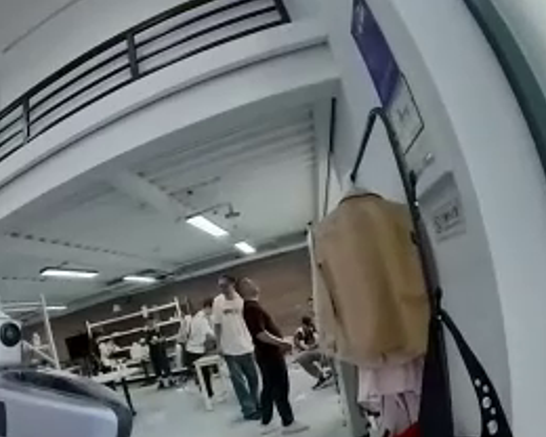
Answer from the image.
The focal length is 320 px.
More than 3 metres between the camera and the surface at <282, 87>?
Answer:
No.
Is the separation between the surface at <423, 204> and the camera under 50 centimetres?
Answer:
No.
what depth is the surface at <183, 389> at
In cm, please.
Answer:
Around 487.1 centimetres.
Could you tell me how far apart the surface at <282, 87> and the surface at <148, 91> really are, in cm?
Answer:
About 93.5 centimetres.
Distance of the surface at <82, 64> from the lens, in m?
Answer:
Close to 2.775 metres.
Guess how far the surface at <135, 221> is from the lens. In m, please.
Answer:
4.301 metres, roughly.
